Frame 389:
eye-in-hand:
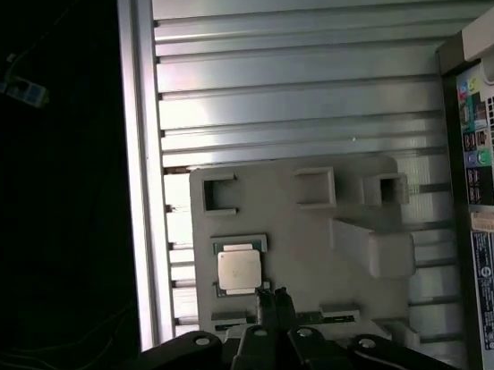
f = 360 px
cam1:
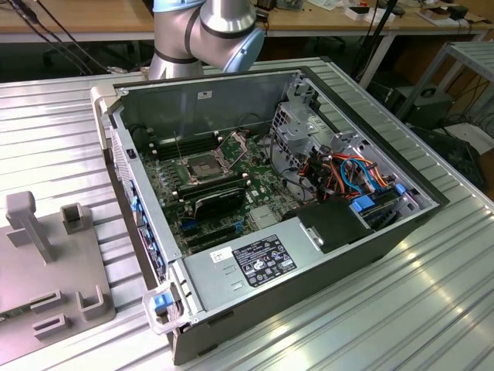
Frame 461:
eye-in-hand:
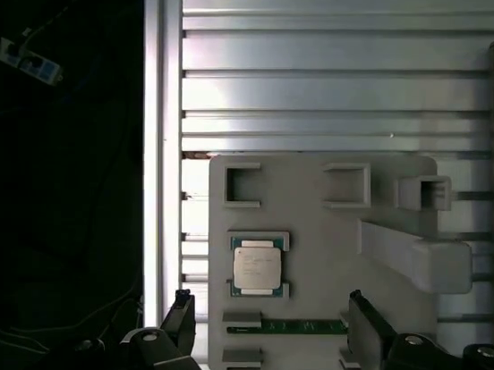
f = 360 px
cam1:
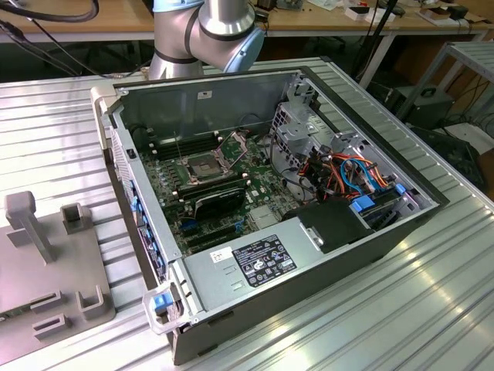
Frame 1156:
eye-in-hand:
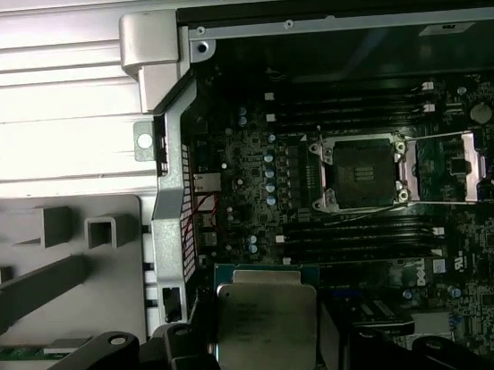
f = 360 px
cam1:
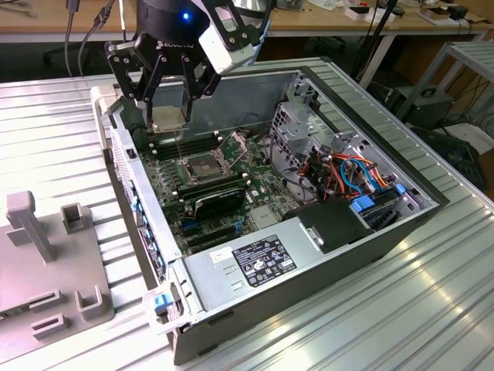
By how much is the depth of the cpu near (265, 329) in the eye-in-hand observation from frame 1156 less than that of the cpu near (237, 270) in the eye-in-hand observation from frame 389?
20.2 centimetres
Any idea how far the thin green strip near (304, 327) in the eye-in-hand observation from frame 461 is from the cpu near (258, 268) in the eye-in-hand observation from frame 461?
6.9 centimetres
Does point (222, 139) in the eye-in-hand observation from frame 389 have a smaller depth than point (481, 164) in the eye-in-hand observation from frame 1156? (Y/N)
N
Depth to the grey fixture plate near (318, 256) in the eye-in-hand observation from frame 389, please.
36.7 centimetres
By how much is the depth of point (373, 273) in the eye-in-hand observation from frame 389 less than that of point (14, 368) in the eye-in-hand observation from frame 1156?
14.2 centimetres
